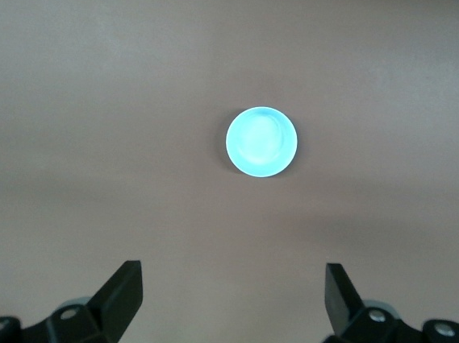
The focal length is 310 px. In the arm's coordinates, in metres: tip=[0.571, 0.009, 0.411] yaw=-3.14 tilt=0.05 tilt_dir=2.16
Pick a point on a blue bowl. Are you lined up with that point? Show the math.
Blue bowl: pixel (260, 135)
Going straight down, the gripper lands at: (242, 155)
Gap right in the picture ≈ 0.034 m
Gap up in the picture ≈ 0.033 m
Picture right, in the arm's axes = (cos(yaw), sin(yaw)) = (cos(-3.14), sin(-3.14)) = (-1.000, -0.002)
Picture up, in the arm's axes = (-sin(yaw), cos(yaw)) = (0.002, -1.000)
Move = gap right * picture right + gap up * picture up = 0.034 * (-1.000, -0.002) + 0.033 * (0.002, -1.000) = (-0.034, -0.033) m
Target = tip + move = (0.571, 0.009) + (-0.034, -0.033) = (0.537, -0.024) m
Distance to move = sqrt((-0.034)^2 + (-0.033)^2) = 0.047 m
Lined up (within 0.02 m)? 0.047 >= 0.02, so no
